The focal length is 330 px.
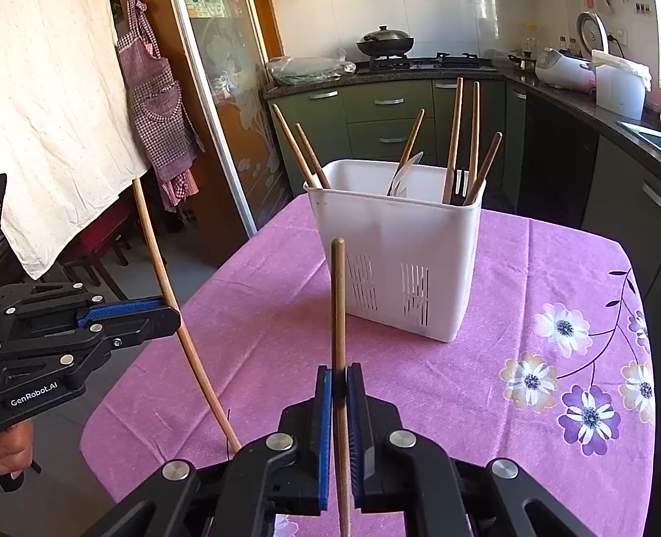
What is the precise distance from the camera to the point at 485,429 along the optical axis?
0.23 metres

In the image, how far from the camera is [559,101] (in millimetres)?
838

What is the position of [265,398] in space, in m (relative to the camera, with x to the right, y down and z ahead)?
(-0.064, 0.126, 0.300)

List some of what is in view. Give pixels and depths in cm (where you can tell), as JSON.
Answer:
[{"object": "upright wooden chopstick", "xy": [339, 320]}, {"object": "pink floral tabletop", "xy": [523, 309], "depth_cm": 31.8}, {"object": "white utensil basket", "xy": [395, 245], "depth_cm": 25.9}]

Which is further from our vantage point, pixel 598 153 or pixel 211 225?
pixel 211 225

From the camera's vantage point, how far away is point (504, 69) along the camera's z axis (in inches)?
55.82

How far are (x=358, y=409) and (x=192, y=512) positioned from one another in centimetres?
5.6

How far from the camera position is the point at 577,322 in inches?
11.30

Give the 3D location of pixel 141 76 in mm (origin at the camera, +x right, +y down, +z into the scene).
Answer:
(-740, -780, 985)

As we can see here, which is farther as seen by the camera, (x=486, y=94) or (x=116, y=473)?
(x=486, y=94)

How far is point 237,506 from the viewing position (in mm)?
53

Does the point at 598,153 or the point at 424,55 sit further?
the point at 424,55

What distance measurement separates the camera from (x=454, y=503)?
0.05 meters

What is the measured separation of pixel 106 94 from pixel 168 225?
1431mm

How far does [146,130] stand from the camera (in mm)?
1090

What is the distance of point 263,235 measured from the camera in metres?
0.53

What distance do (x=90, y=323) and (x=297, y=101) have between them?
5.663 feet

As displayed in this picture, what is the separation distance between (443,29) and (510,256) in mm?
2005
